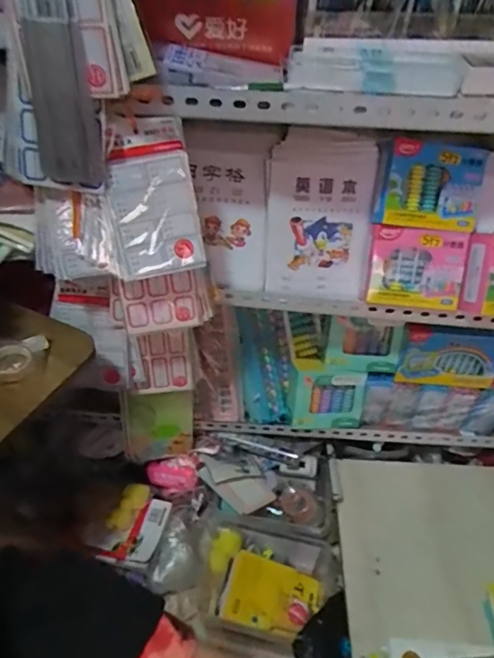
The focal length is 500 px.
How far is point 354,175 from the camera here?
0.684 meters

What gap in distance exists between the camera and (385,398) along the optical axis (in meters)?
0.880

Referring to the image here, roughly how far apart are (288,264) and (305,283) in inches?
1.55

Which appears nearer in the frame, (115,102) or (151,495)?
(115,102)

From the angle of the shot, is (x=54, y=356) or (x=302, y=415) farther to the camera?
(x=302, y=415)

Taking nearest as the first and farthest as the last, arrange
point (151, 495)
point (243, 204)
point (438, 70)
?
point (438, 70)
point (243, 204)
point (151, 495)

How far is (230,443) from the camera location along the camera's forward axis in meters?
0.915

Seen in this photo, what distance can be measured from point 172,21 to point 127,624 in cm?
58.9

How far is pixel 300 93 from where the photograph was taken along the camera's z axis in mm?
524

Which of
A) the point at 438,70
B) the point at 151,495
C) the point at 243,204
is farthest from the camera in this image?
the point at 151,495

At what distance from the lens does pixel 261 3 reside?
541 millimetres

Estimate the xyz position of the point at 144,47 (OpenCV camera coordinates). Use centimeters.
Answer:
(-9.9, -26.9, 47.8)

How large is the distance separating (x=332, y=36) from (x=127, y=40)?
0.762 ft

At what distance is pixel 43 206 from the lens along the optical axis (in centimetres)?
57.5

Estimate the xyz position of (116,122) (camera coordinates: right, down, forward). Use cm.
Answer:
(-13.4, -21.3, 51.5)

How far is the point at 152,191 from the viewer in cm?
54.5

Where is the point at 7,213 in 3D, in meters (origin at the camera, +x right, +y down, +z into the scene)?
(-0.279, -0.135, 0.581)

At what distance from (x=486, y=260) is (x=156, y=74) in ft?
1.507

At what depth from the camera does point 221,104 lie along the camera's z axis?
1.740ft

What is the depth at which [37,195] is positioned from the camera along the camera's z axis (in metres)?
0.561

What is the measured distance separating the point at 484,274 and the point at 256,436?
18.59 inches

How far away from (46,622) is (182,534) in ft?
1.562
